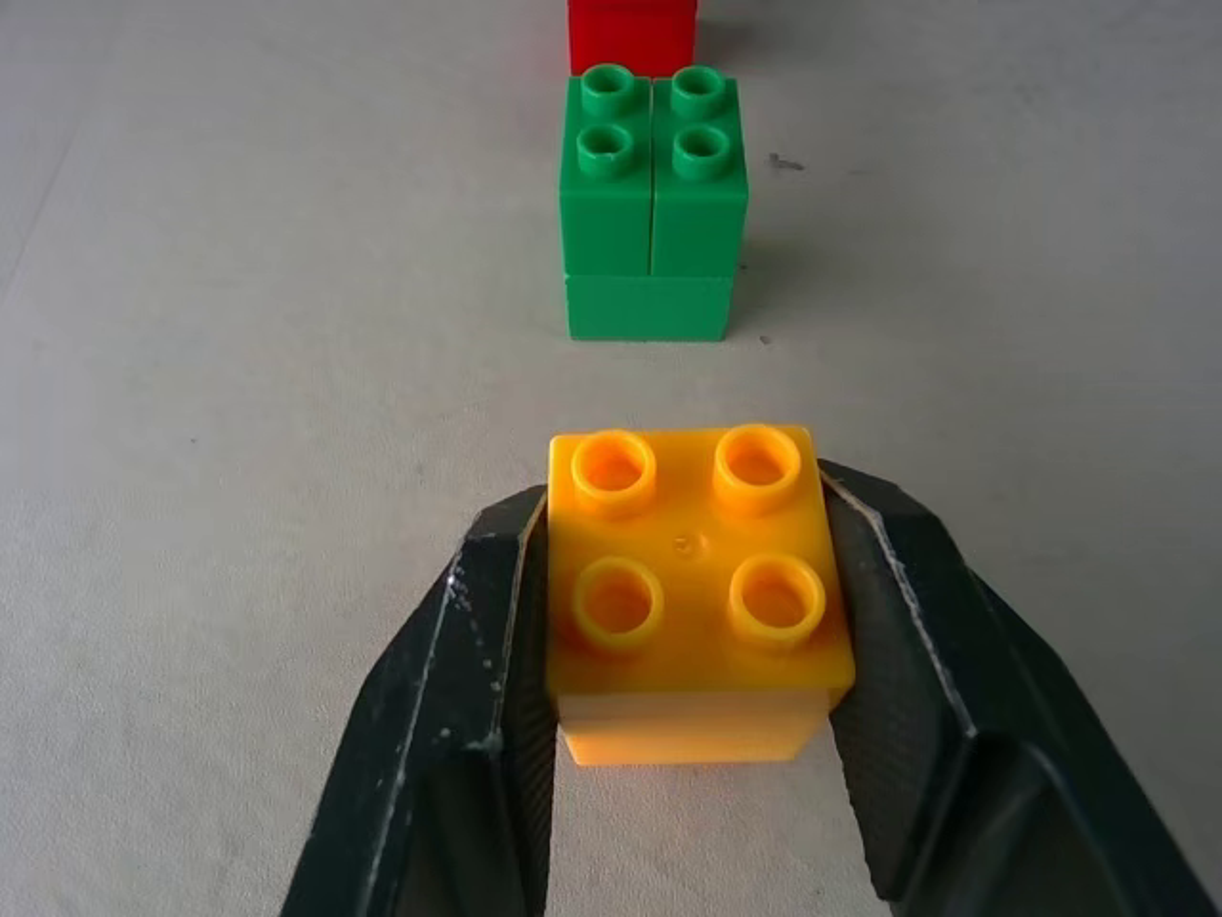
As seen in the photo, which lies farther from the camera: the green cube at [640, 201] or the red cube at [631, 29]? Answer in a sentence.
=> The red cube is more distant.
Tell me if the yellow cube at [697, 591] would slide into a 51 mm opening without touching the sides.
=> Yes.
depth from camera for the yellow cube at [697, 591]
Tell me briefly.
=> About 82 mm.
